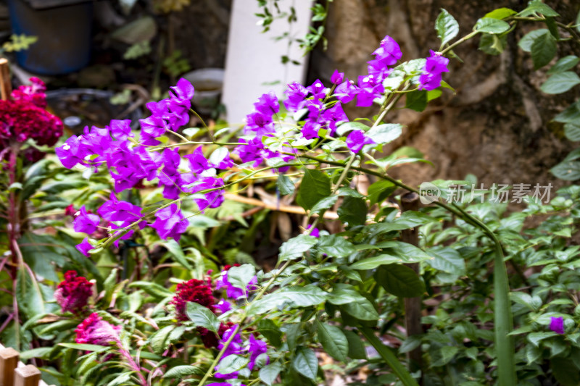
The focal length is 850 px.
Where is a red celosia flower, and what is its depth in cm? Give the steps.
Location: (191, 295)
Endpoints: (170, 303), (210, 288)
Apparent span = sqrt((210 - 170)**2 + (303 - 288)**2) = 43 px
Real span ~ 5.9 cm
Distance = focal length * real span / apparent span = 850 * 5.9 / 43 = 116.6 cm
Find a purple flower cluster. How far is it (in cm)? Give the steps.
Location: (147, 166)
Endpoints: (75, 218), (275, 107)
Apparent span = sqrt((275 - 75)**2 + (218 - 107)**2) = 229 px
Real span ~ 27.1 cm
Distance = focal length * real span / apparent span = 850 * 27.1 / 229 = 100.6 cm
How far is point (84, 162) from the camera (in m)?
1.006
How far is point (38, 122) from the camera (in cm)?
138.6
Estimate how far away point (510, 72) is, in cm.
166.7
